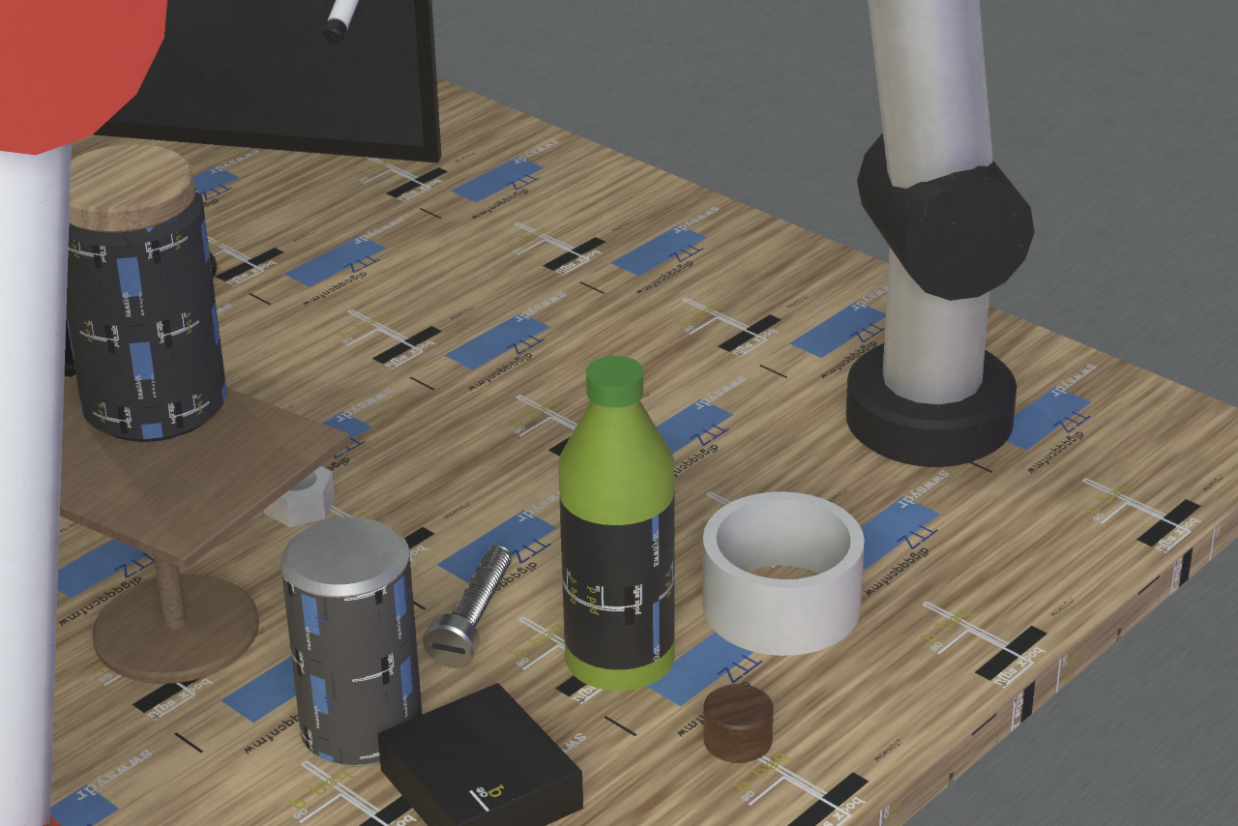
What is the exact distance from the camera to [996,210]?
141.0cm

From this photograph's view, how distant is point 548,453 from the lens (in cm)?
151.8

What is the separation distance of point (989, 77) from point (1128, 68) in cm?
22.3

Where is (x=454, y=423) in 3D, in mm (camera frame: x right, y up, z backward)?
(-106, -7, -1548)

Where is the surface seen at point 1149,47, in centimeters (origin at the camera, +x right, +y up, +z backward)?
(85.0, 58.5, -384.9)

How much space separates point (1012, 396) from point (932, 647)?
221mm

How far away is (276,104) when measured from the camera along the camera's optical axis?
1546 mm

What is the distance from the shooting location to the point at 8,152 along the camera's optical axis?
2.840 feet

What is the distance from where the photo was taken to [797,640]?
4.404 feet

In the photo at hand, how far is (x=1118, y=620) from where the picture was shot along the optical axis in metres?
1.389

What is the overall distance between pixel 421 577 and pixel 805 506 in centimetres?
22.9

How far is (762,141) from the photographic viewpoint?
3.596m

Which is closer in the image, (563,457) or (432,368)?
(563,457)

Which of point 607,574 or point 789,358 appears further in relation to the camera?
point 789,358

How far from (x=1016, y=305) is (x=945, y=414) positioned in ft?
5.722

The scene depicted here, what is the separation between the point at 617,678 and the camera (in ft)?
4.329

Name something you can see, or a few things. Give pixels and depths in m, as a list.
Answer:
- jar (141, 295): 1.246 m
- cylinder (738, 722): 1.262 m
